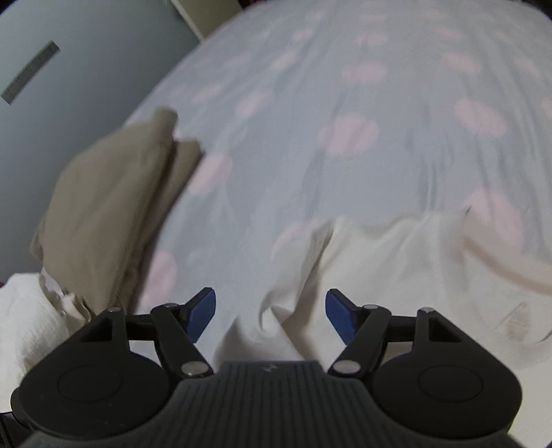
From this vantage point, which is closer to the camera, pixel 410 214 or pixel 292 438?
pixel 292 438

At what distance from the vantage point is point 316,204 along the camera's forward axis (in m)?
0.24

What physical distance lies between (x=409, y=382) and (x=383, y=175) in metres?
0.22

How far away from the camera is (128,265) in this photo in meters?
0.27

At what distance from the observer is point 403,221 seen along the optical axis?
187 mm

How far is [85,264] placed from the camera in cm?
26.1

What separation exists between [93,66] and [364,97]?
1.40m

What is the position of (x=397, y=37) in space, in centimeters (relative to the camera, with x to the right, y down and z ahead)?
(23.5, -37.0, 33.8)

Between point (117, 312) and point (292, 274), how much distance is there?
13.6 cm

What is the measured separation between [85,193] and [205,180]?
21.4 cm

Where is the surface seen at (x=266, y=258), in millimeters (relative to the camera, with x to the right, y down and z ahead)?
(-6, 24, 237)

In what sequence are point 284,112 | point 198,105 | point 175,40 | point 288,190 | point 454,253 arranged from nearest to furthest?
1. point 454,253
2. point 288,190
3. point 284,112
4. point 198,105
5. point 175,40

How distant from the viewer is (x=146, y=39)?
1.05 m

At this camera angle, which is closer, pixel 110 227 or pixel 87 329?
pixel 87 329

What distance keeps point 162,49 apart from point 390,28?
138.9 centimetres

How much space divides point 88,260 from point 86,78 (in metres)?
1.28

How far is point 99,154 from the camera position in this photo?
1.178ft

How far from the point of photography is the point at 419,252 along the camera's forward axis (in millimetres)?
173

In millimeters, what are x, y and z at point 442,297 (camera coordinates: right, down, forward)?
(125, 48, 155)

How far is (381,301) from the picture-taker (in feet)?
0.58

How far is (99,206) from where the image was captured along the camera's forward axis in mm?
296

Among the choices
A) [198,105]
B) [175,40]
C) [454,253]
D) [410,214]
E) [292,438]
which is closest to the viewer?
[292,438]

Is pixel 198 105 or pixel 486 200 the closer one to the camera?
pixel 486 200
